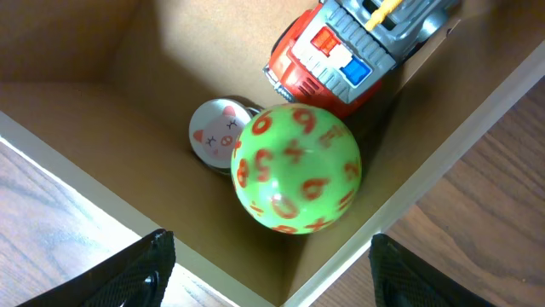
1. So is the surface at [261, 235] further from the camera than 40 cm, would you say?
no
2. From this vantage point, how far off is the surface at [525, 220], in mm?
201 mm
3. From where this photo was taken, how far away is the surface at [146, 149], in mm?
170 mm
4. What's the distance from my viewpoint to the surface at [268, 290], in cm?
13.3 cm
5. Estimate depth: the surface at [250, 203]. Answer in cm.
12.7 cm
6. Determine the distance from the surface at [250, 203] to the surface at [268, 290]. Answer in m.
0.045 m
